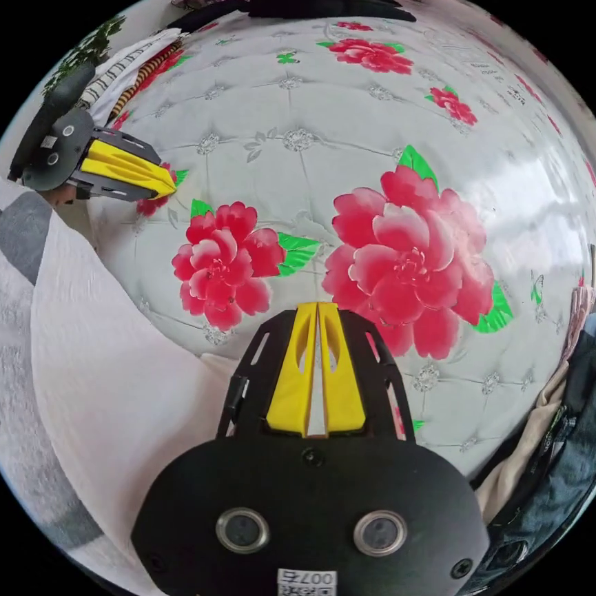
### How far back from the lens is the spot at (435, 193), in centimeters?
15.8 centimeters

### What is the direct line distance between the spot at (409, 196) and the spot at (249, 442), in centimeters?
22.6 centimeters

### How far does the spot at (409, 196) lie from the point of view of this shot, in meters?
0.163 meters

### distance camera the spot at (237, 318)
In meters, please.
0.197 meters

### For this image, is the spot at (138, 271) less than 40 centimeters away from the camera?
yes

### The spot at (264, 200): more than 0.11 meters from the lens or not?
yes

